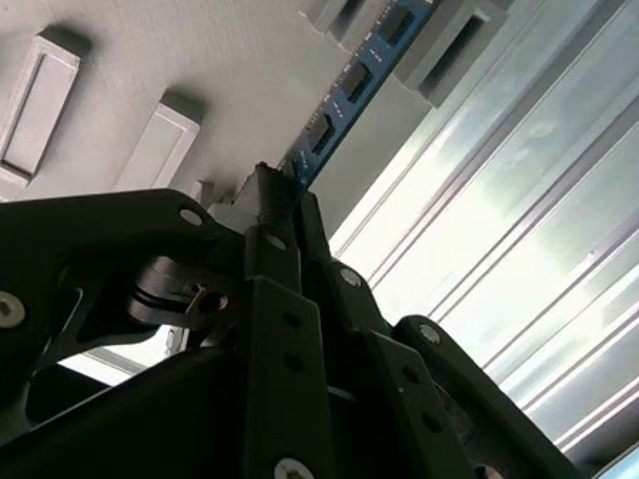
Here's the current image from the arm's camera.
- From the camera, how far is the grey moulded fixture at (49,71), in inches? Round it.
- about 8 in
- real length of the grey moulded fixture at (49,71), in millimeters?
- about 60 mm
